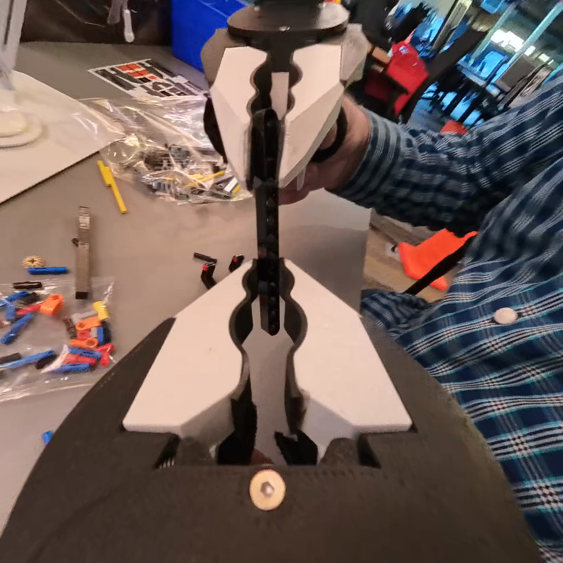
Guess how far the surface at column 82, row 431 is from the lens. About 0.059 m from the camera.
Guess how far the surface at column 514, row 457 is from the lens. About 0.142 m from the camera.
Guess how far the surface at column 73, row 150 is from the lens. About 0.306 m from the camera.
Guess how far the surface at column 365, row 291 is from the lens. About 0.412 m from the camera.
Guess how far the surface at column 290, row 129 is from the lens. About 0.119 m from the camera.
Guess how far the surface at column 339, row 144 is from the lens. About 0.223 m from the camera.
